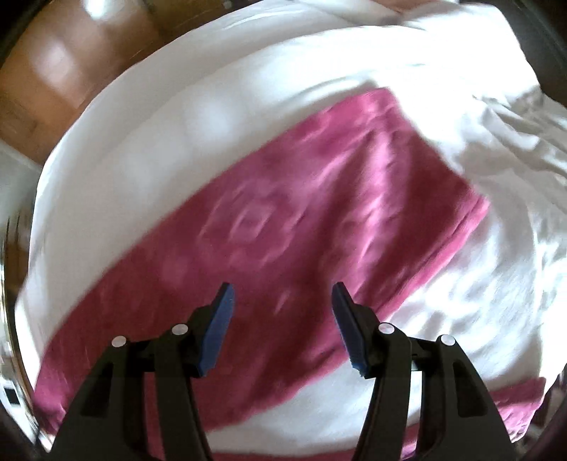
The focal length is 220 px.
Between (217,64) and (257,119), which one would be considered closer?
(257,119)

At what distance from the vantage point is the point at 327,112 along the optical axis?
0.193 meters

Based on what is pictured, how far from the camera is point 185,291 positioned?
0.597 feet

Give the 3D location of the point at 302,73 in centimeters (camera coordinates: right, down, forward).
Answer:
(2.6, -19.6, 21.5)

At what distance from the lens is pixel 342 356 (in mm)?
158

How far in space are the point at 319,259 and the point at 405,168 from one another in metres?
0.123

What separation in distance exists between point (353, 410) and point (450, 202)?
0.722 ft

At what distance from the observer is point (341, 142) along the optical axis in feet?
0.623

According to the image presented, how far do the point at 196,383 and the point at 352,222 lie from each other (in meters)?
0.211

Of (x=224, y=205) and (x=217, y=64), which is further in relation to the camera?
(x=217, y=64)

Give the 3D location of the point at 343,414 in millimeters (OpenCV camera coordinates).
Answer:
(60, 174, 152)

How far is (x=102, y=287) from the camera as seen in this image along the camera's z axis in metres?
0.198

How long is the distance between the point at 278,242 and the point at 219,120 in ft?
0.513

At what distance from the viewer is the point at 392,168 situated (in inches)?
7.25

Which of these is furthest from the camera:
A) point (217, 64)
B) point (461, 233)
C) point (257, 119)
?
point (217, 64)

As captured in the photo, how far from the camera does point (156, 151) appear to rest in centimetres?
22.2

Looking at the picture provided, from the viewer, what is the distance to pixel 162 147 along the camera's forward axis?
22.2 cm

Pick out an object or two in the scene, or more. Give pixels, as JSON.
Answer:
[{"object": "blanket", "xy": [496, 269]}]
